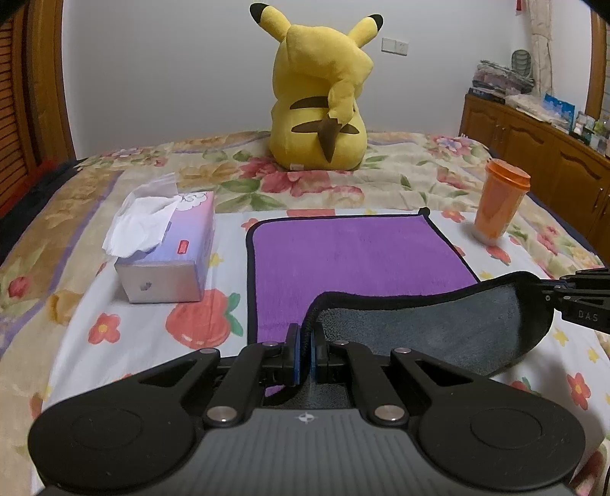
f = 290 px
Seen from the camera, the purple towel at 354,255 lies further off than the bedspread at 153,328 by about four inches.
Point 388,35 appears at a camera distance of forty-six inches.
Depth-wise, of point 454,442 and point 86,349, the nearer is point 454,442.
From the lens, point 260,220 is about sixteen inches away.
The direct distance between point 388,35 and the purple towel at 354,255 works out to sixty-three inches.
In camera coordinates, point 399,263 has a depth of fourteen inches.
